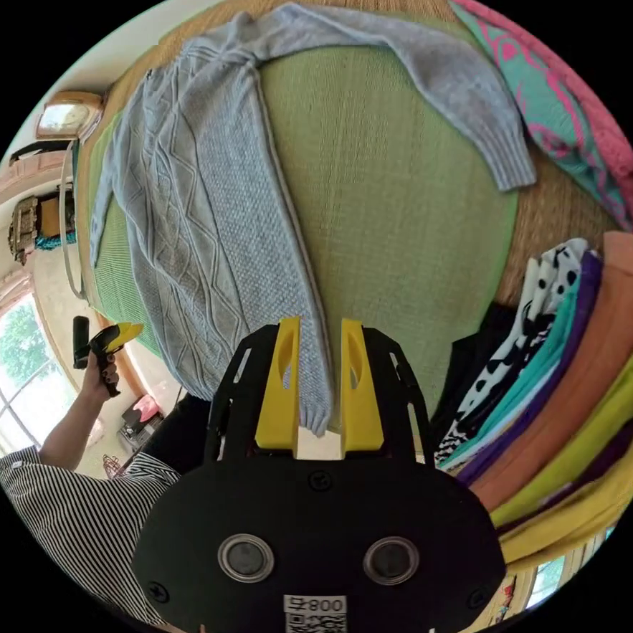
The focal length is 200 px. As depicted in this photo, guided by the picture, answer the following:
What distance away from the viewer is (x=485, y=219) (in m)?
0.139

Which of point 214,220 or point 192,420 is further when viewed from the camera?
point 192,420

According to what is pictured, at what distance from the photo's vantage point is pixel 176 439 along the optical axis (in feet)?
1.095

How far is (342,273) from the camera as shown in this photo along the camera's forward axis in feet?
0.689

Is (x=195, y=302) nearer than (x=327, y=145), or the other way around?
(x=327, y=145)

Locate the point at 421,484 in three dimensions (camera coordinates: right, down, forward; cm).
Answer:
(2.9, 4.7, 3.9)

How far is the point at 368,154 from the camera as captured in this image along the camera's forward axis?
15.3cm

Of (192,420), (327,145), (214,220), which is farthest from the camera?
(192,420)

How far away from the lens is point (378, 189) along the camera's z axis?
0.541 feet

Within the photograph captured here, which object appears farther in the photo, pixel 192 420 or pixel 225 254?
pixel 192 420

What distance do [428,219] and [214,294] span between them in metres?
0.283

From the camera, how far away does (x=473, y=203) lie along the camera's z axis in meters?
0.138

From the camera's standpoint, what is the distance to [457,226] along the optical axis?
0.153 meters

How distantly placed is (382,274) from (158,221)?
1.190ft

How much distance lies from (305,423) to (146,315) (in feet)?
1.445

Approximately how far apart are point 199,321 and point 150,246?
0.158 meters

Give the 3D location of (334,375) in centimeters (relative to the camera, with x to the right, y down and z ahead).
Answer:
(2.4, 7.9, 26.3)

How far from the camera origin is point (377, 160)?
0.504ft

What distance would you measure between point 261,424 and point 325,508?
35 millimetres

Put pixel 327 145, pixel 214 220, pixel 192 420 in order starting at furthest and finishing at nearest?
pixel 192 420
pixel 214 220
pixel 327 145

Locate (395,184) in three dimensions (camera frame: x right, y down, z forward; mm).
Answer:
(73, -125, 158)

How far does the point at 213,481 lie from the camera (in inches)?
1.57

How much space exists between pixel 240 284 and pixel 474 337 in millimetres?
294
